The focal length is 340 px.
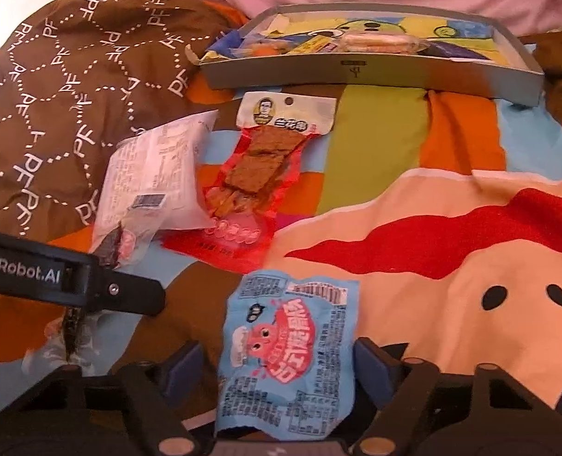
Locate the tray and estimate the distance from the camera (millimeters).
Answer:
[367, 72], 291 millimeters

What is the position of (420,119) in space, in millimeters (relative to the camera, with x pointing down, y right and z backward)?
(-94, 116, -263)

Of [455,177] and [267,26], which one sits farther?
[267,26]

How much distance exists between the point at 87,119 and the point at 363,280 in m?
0.309

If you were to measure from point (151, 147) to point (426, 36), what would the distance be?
38.5 centimetres

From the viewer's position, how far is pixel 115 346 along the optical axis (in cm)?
15.7

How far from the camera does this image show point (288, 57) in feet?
1.003

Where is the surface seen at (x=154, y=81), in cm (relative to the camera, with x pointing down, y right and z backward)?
(-17.7, -14.7, -36.2)

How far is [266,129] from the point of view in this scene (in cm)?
27.5

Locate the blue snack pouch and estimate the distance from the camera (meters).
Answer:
[288,360], 0.127 meters

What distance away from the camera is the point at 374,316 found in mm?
164

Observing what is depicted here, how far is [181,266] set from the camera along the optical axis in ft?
0.700

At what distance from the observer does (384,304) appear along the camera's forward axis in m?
0.170

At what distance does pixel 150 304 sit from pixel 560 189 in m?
0.262

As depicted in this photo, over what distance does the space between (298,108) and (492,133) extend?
6.38 inches

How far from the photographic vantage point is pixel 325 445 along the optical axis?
54 millimetres

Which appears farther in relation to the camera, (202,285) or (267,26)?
(267,26)

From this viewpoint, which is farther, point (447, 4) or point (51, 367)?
point (447, 4)

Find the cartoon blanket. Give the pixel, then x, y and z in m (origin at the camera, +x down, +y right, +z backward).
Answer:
(505,268), at (0.017, 0.114, -0.147)

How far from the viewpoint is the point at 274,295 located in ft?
0.493
